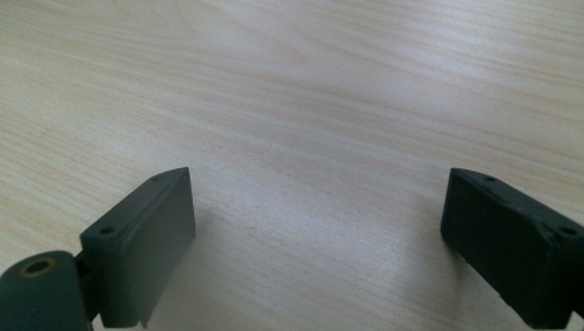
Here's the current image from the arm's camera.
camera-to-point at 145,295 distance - 6.6 centimeters
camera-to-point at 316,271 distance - 11.2 centimeters
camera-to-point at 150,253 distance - 6.8 centimeters
